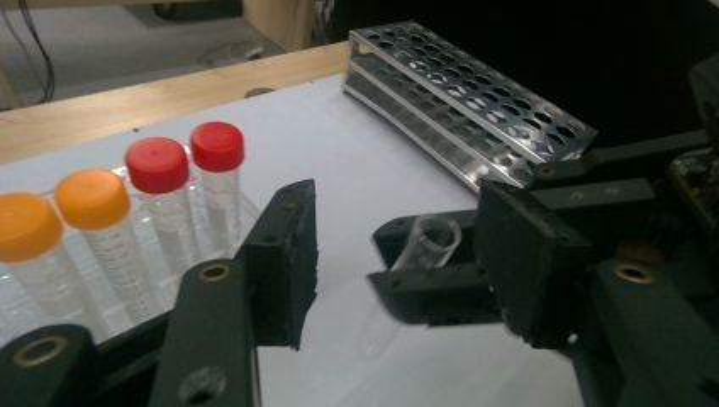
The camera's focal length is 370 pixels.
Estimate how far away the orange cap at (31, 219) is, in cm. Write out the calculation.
Physical span ≈ 2.1 cm
Endpoints: (31, 194), (31, 258)
Span in the image = 258 - 194 = 64 px
Distance = focal length · physical span / span in the image = 370 · 2.1 / 64 = 12.1 cm
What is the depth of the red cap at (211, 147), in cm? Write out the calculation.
Physical span ≈ 2.0 cm
Endpoints: (190, 147), (243, 147)
Span in the image = 243 - 190 = 53 px
Distance = focal length · physical span / span in the image = 370 · 2.0 / 53 = 14.0 cm
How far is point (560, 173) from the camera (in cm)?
14.3
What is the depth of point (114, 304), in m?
0.161
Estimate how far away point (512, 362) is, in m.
0.247
